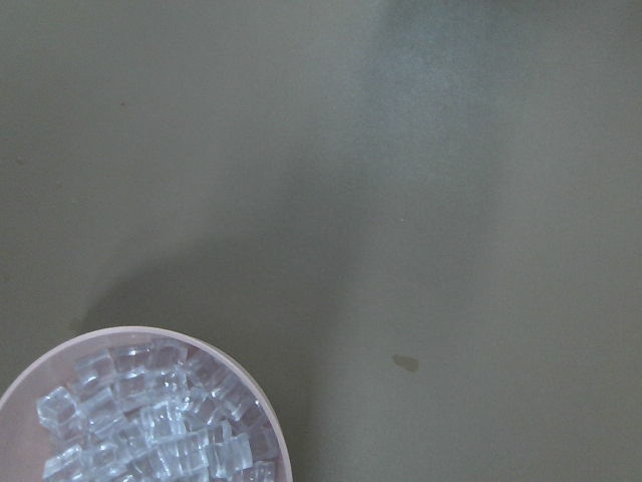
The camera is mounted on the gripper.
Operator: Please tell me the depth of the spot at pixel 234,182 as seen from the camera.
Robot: 39.5 cm.
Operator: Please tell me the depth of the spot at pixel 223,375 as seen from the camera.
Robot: 32.0 cm.
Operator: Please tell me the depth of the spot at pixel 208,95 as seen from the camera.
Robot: 40.3 cm.
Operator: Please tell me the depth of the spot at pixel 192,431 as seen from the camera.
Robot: 32.1 cm.
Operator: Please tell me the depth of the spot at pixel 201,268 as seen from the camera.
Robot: 38.9 cm.
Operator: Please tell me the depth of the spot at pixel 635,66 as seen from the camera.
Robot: 39.5 cm.
